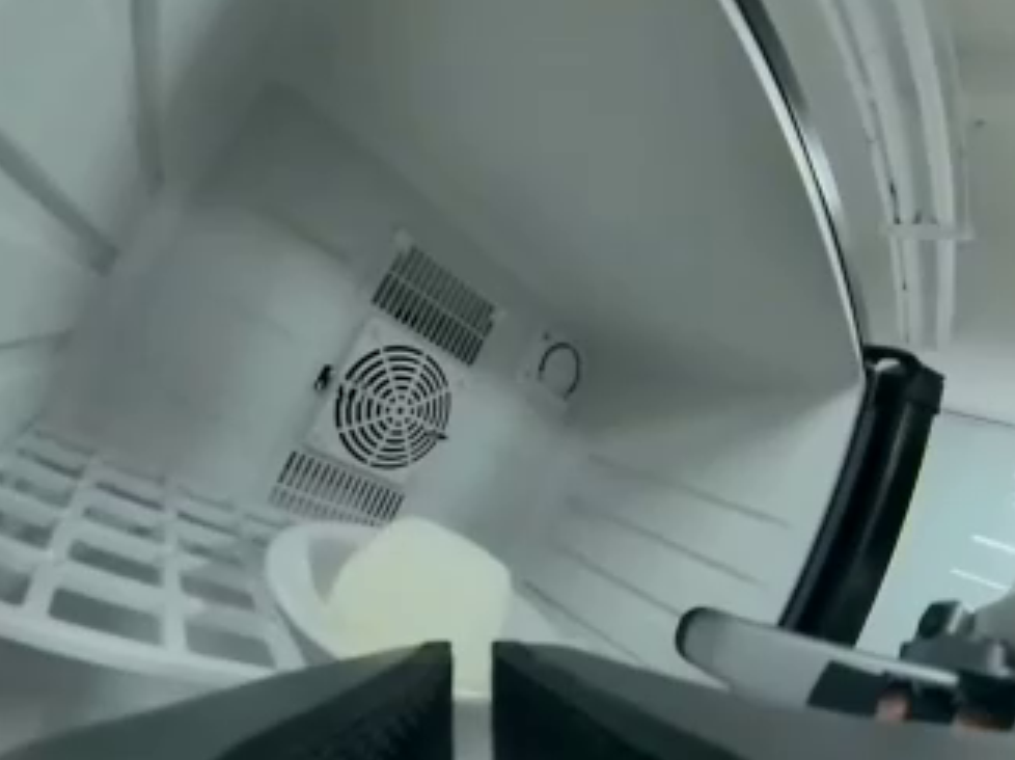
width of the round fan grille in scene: 7.4cm.
